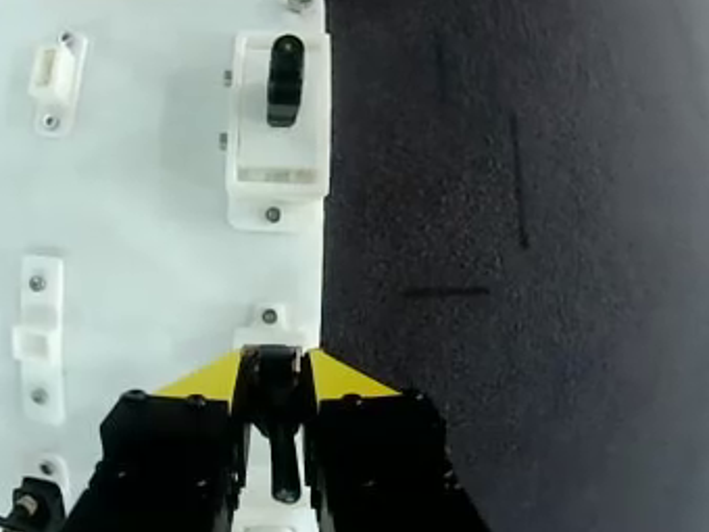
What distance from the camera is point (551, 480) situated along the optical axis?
0.599 feet

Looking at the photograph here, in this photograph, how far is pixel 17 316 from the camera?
11.7 centimetres

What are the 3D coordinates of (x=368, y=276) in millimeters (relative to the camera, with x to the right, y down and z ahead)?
(5, 4, 155)

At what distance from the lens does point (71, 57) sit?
0.115 meters

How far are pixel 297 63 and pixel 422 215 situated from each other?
83 millimetres

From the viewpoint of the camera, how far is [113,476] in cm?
6.3

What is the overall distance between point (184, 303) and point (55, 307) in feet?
0.147

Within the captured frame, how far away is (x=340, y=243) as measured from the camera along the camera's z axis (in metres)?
0.153

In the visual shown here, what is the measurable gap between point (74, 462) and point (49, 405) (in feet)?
0.076

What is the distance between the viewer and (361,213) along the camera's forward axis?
0.506 feet

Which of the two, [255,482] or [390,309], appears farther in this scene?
[390,309]

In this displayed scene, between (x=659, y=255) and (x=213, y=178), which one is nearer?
(x=213, y=178)

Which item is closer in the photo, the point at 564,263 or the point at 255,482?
the point at 255,482

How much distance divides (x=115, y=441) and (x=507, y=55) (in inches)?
7.67

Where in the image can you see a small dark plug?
[259, 414]

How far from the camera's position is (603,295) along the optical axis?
185 mm

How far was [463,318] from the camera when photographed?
0.165m

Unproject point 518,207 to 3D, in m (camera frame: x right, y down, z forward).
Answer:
(0.067, -0.022, 0.171)
